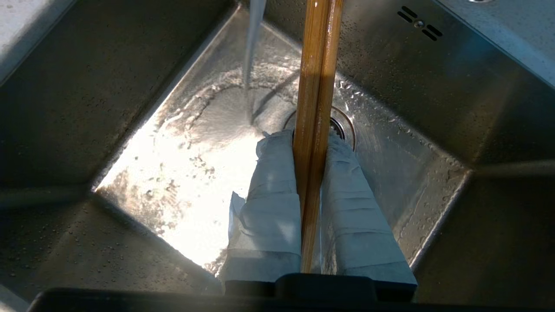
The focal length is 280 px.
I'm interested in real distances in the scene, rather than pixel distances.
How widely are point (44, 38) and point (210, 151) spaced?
247mm

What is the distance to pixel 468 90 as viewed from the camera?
1.079 ft

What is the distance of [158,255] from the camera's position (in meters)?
0.400

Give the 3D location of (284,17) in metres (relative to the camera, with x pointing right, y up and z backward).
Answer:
(0.007, 0.216, -0.428)

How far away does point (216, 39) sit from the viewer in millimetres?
455

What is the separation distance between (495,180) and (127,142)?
1.821 feet

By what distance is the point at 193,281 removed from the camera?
402mm

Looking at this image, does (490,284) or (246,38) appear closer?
(490,284)

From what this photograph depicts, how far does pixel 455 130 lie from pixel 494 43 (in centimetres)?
16.7

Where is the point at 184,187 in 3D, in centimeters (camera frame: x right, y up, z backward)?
(-14.5, -4.7, -43.0)

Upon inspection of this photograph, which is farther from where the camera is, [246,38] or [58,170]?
[246,38]

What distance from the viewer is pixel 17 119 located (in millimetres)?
248

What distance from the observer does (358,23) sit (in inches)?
13.66

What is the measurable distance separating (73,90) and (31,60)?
5.7cm

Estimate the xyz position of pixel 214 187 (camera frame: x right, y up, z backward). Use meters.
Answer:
(-0.101, -0.047, -0.436)

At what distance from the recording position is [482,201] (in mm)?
411

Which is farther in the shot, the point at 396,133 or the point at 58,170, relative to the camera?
the point at 396,133

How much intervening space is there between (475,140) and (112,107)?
0.494 metres

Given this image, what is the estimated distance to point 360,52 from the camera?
0.389 metres

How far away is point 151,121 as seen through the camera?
0.432 meters

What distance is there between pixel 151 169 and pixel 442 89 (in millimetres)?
423
